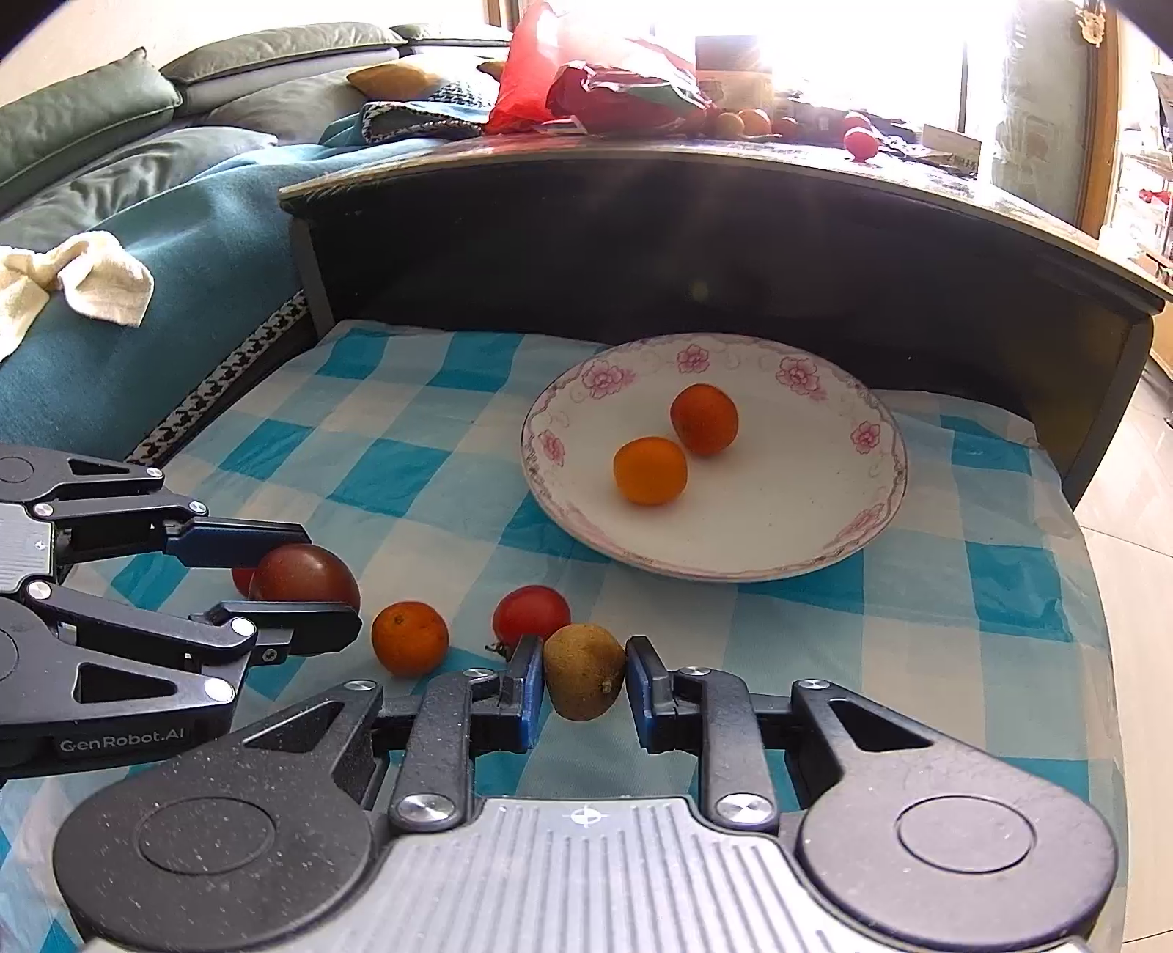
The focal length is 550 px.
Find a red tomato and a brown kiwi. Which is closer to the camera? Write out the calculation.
Red tomato: pixel (531, 610), depth ~ 19.5 cm
Brown kiwi: pixel (584, 660), depth ~ 13.0 cm
Compare the depths: 13.0 < 19.5
Answer: brown kiwi
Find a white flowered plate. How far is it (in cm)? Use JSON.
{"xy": [808, 484], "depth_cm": 24.5}
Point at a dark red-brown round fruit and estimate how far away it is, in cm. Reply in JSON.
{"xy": [299, 570], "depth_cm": 16.0}
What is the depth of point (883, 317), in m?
0.268
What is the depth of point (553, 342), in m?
0.347
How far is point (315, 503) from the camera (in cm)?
27.8
